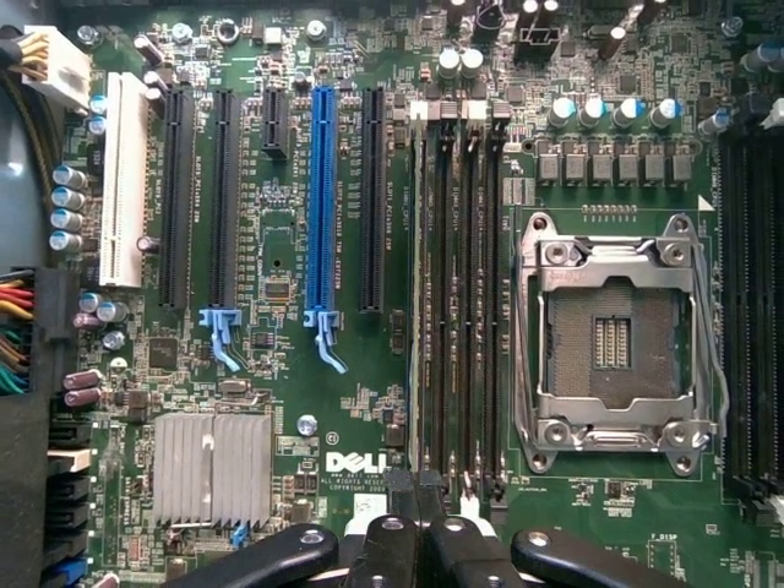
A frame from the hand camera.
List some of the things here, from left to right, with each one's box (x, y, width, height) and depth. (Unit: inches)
- colorful wire bundle: [0, 32, 49, 49]; 7.0 in
- white power connector: [22, 26, 70, 88]; 7.7 in
- green computer motherboard: [67, 1, 717, 586]; 7.9 in
- silver heatsink: [153, 414, 120, 112]; 7.5 in

